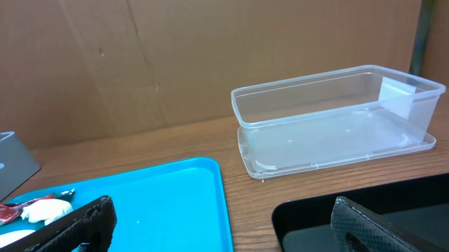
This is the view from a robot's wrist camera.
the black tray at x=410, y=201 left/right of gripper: right
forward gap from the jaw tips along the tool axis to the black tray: 143 mm
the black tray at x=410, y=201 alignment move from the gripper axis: 231 mm to the right, 130 mm down
